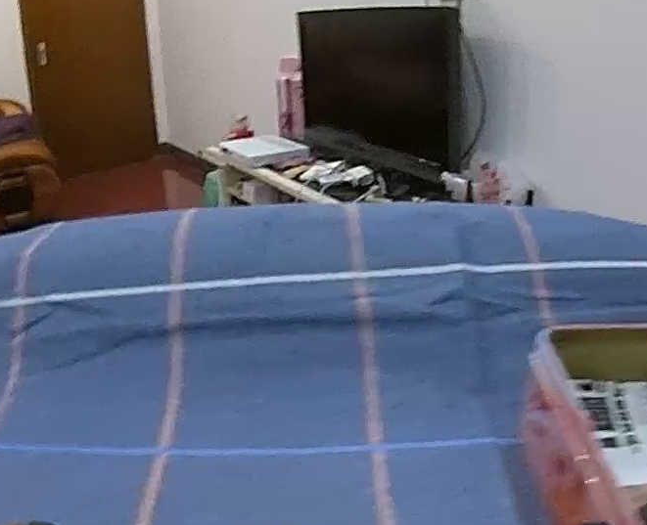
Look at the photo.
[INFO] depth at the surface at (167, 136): 4.317 m
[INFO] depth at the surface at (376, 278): 0.285 m
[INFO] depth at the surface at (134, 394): 0.261 m
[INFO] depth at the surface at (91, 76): 3.908 m
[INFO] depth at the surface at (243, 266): 0.292 m
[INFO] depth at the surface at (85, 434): 0.240 m
